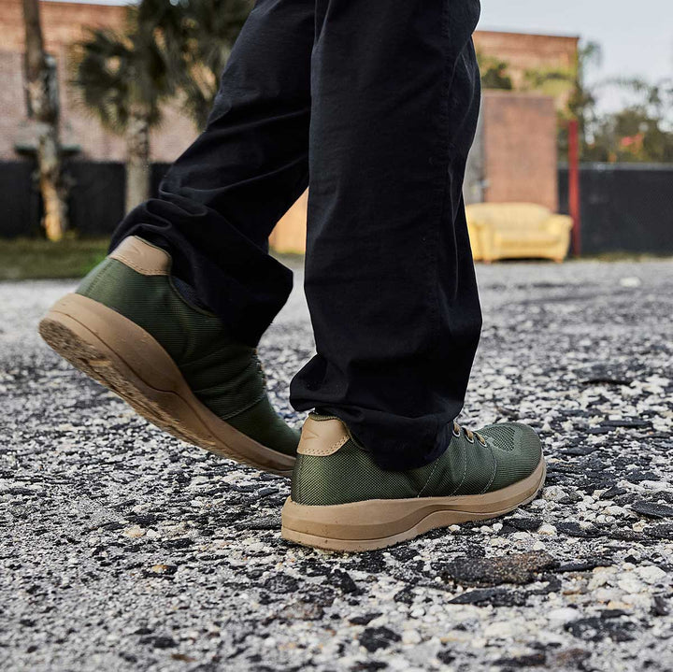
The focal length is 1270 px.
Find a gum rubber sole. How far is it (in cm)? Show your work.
Position in the image: (399, 516)
Edges: (283, 535), (541, 488)
Apparent size = √((541 - 283)² + (535 - 488)²) = 262 px
True size ≈ 27.4 cm
Depth = focal length · true size / apparent size = 1270 · 27.4 / 262 = 132.8 cm
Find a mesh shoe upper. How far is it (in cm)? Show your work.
Position in the image: (421, 481)
Edges: (292, 487), (540, 453)
Apparent size = √((540 - 292)² + (487 - 453)²) = 250 px
True size ≈ 26.5 cm
Depth = focal length · true size / apparent size = 1270 · 26.5 / 250 = 134.6 cm
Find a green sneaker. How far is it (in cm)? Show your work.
Position in the image: (409, 495)
Edges: (284, 505), (544, 467)
Apparent size = √((544 - 284)² + (505 - 467)²) = 263 px
True size ≈ 27.5 cm
Depth = focal length · true size / apparent size = 1270 · 27.5 / 263 = 132.8 cm
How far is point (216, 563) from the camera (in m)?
1.32
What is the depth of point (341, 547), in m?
1.32
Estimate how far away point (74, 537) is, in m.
1.35
